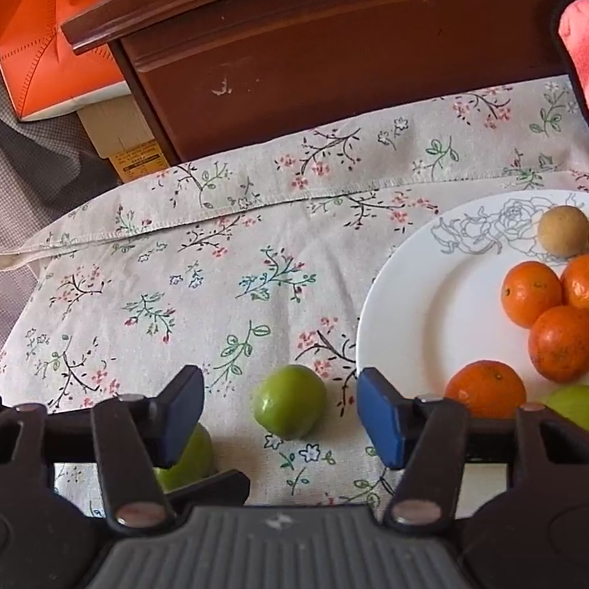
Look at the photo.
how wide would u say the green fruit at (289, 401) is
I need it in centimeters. Looks like 2.8 centimeters.
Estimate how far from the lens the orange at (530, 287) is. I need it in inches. Estimated at 7.1 inches.
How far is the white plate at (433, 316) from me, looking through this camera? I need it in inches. The white plate at (433, 316) sits about 8.4 inches away.
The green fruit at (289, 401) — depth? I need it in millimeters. It's 186 millimeters away.
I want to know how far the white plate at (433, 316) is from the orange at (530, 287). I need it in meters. Roughly 0.050 meters in a straight line.
